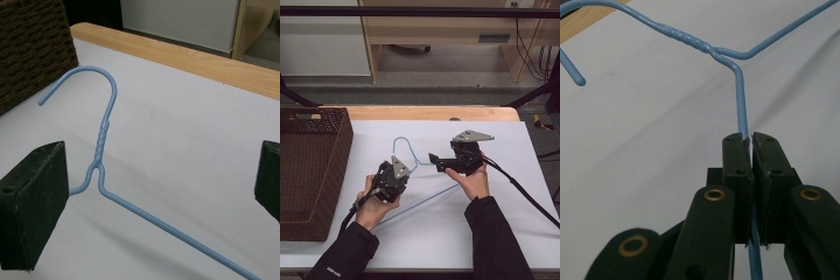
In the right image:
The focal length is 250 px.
the surface at (713,123) z distance from camera = 7.9 inches
the surface at (761,49) ↔ the surface at (664,151) distance = 4.8 inches
straight-line distance the surface at (616,99) to the surface at (561,185) = 3.4 inches
greater camera distance (the surface at (616,99), the surface at (664,151)) = the surface at (616,99)
